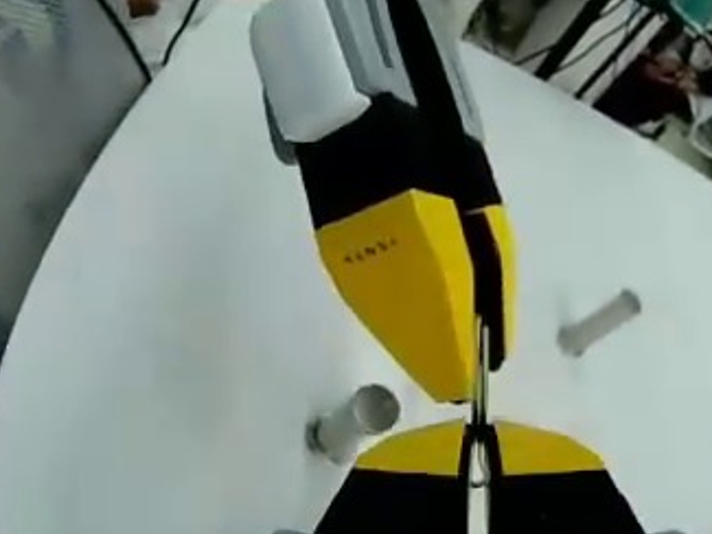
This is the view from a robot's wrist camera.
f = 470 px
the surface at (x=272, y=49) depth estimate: 9.0 cm
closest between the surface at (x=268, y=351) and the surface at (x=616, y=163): the surface at (x=268, y=351)
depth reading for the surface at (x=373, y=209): 9.5 cm
